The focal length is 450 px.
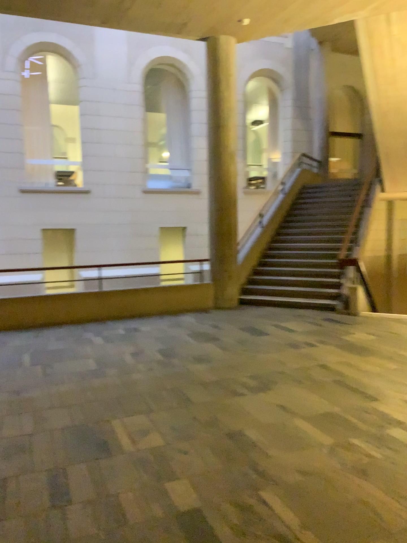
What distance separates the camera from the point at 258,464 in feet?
9.54

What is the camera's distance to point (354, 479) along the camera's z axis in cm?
274

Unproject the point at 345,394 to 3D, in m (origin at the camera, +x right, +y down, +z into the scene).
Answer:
(1.28, 1.16, 4.07)

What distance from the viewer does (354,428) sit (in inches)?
135

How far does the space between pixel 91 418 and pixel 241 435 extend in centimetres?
123

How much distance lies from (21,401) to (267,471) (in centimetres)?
235

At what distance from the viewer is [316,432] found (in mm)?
3348

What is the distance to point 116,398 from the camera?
405 centimetres

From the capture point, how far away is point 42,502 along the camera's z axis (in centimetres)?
255

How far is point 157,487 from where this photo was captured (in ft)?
8.76

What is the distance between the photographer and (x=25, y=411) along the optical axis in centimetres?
380

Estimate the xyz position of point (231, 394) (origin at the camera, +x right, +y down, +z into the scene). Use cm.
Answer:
(26, 117, 412)

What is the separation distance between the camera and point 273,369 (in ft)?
15.6

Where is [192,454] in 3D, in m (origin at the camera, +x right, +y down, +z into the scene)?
(-0.07, 1.27, 3.06)
